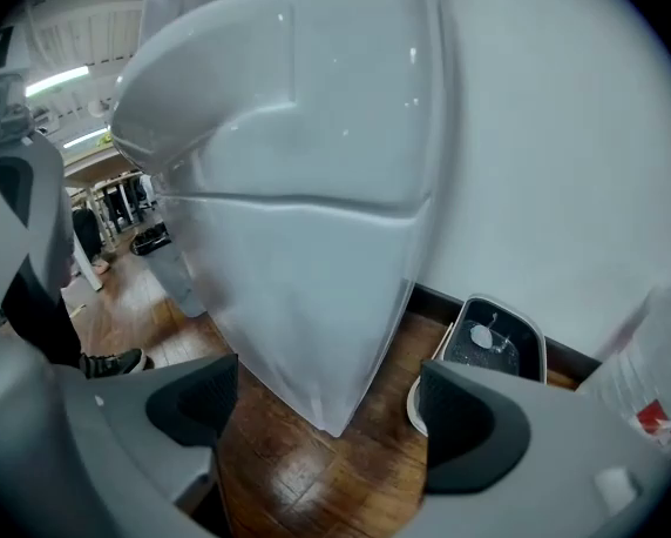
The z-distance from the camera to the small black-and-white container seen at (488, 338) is 25.7cm.
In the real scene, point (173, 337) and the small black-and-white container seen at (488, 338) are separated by 78.6cm, point to point.
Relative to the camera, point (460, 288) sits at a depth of 31.8cm.
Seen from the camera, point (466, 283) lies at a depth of 30.7cm.
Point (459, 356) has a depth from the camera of 24.3cm.
